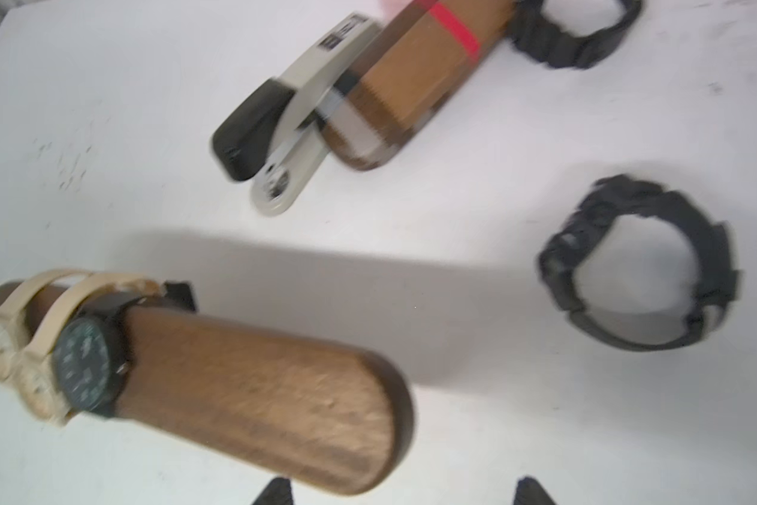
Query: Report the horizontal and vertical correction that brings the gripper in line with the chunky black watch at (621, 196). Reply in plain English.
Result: In the wrist camera view, aligning the jaws with the chunky black watch at (621, 196) takes a move of 10.0 cm to the right and 3.5 cm up.
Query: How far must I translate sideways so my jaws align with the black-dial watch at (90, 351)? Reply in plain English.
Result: The side-to-side move that centers the gripper on the black-dial watch at (90, 351) is 14.0 cm to the left.
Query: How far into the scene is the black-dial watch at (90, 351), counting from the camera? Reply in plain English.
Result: The distance between the lens and the black-dial watch at (90, 351) is 18.3 cm.
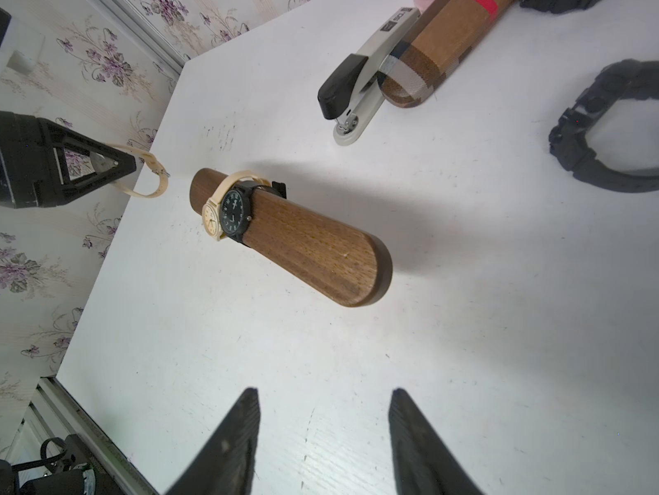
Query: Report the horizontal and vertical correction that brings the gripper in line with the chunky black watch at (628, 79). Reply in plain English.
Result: In the wrist camera view, aligning the jaws with the chunky black watch at (628, 79) takes a move of 18.9 cm to the right and 9.7 cm up.
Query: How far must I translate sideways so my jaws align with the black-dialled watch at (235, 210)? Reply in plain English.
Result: The side-to-side move that centers the gripper on the black-dialled watch at (235, 210) is 7.8 cm to the left.
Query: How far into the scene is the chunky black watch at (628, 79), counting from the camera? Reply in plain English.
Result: The distance between the lens and the chunky black watch at (628, 79) is 17.0 cm.
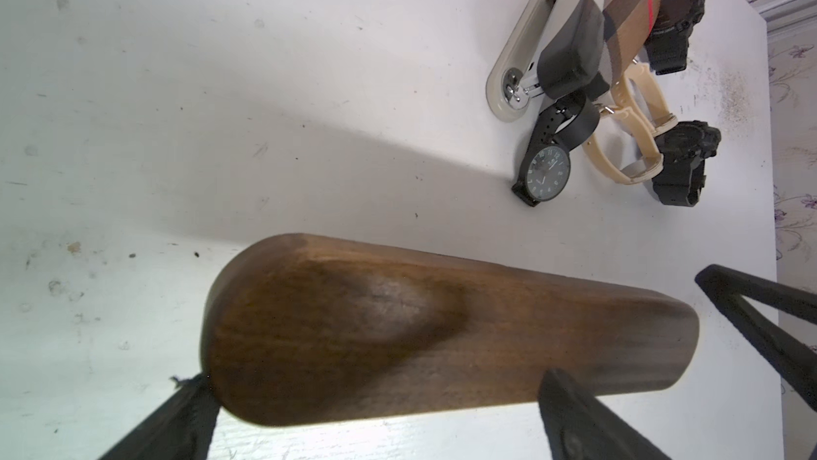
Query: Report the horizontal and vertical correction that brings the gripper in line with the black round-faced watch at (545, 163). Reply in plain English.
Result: In the wrist camera view, aligning the jaws with the black round-faced watch at (545, 163) takes a move of 12.0 cm to the right and 0.3 cm up.
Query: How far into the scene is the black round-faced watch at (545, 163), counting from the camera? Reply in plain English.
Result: The distance between the lens and the black round-faced watch at (545, 163) is 24.0 cm.
